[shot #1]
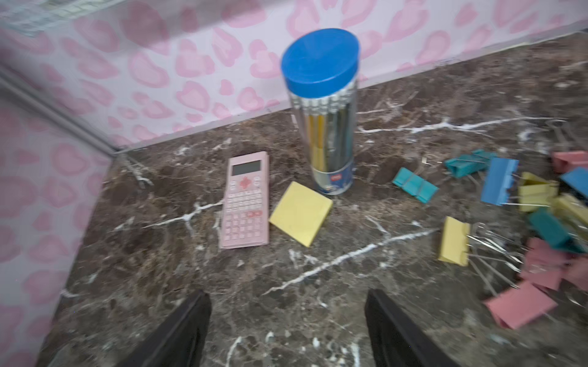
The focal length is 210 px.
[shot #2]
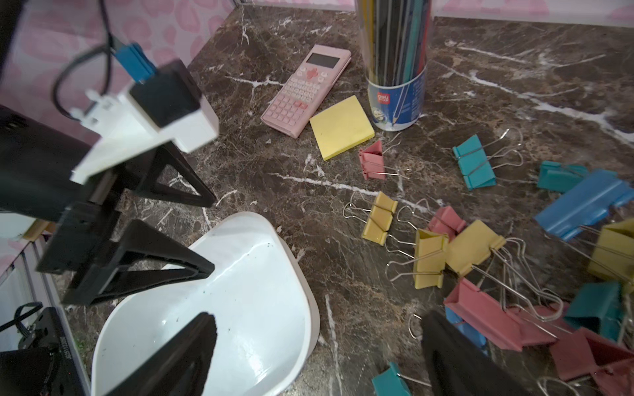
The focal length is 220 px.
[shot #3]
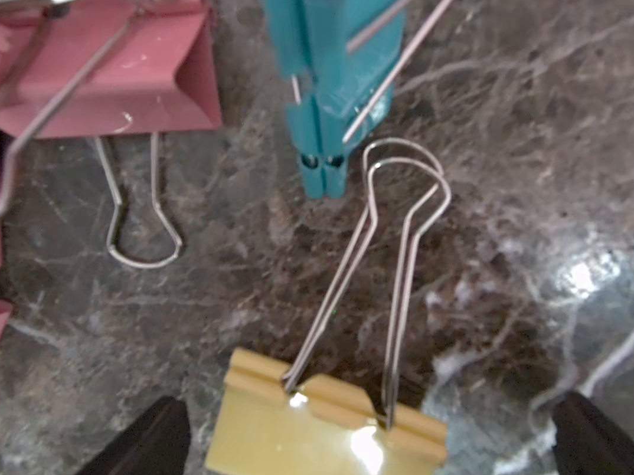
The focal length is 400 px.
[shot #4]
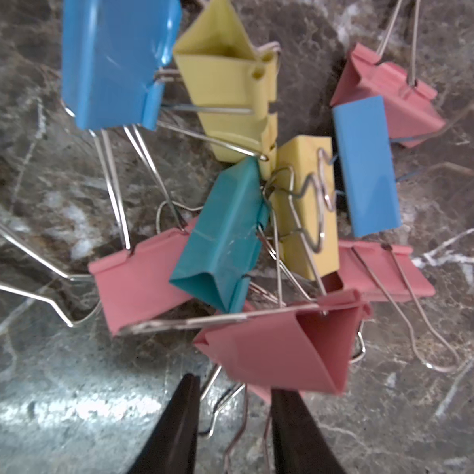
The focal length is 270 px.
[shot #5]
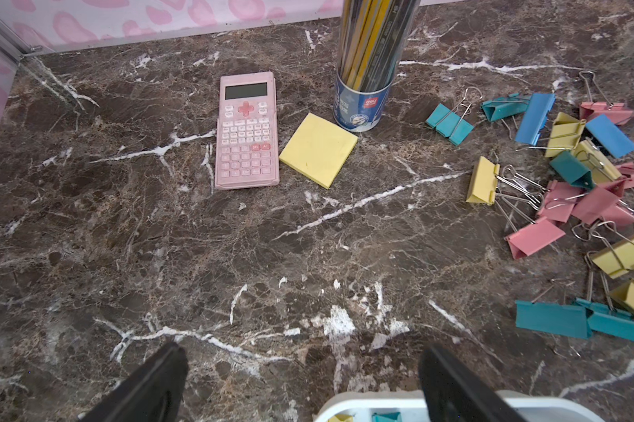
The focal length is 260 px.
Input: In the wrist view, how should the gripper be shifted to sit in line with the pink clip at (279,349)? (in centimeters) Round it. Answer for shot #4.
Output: 1 right, then 4 up
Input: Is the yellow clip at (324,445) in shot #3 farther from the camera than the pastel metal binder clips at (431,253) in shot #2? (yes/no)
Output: No.
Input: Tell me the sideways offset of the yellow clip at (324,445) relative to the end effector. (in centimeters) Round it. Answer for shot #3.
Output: 1 left
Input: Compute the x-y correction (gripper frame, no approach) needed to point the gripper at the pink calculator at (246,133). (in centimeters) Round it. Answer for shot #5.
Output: 7 left, then 1 up
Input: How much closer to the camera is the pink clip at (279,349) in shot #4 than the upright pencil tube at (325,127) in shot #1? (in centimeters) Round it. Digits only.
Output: 14
